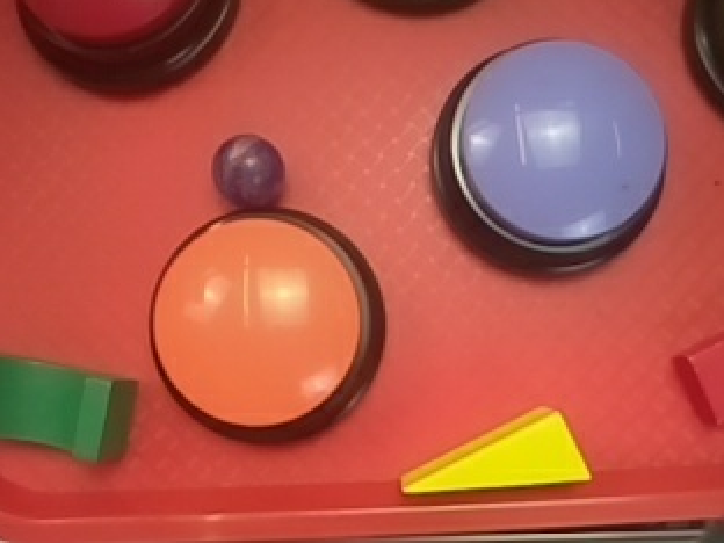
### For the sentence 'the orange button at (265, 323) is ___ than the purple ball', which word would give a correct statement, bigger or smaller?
Bigger.

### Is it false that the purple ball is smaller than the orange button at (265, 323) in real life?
No.

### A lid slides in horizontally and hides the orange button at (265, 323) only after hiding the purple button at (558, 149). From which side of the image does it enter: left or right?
Right.

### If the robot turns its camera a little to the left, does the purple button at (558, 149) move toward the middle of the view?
No.

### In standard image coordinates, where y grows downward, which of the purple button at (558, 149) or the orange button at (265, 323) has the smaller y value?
The purple button.

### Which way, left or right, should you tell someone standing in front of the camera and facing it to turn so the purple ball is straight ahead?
Right.

